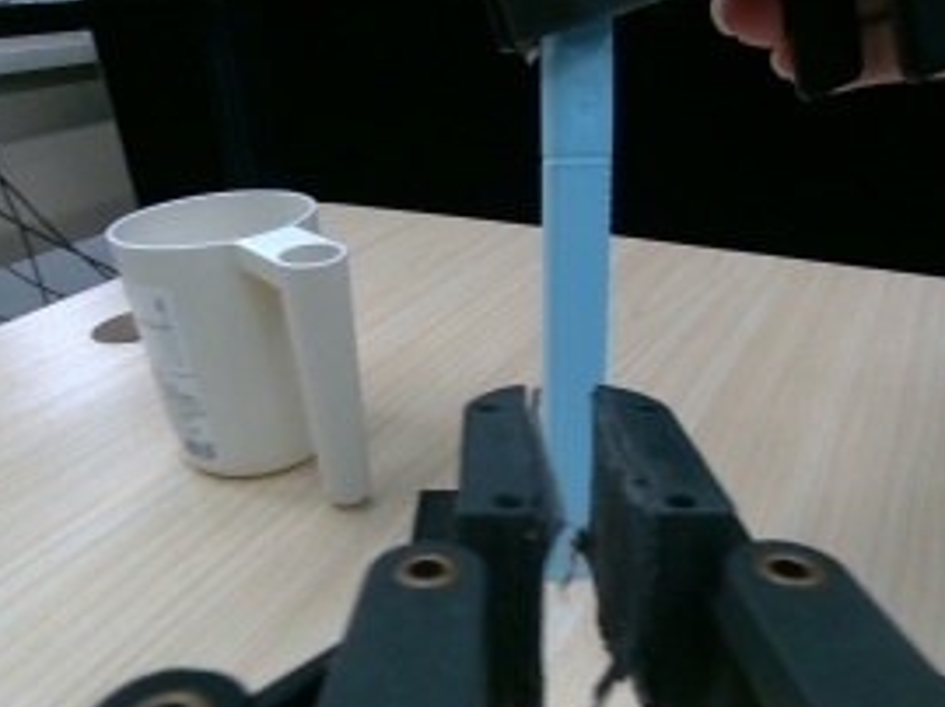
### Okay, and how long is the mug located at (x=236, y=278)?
Roughly 4.6 in.

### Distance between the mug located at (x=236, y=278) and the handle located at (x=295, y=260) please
1.1 in or so.

